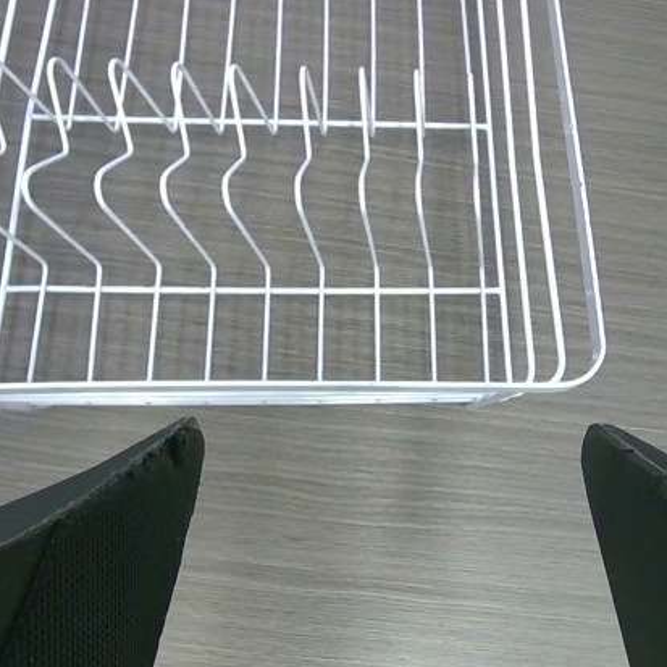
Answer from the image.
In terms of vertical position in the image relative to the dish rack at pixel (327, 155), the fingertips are further down.
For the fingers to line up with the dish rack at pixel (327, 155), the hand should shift 49 mm left.
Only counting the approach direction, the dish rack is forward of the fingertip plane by 273 mm.
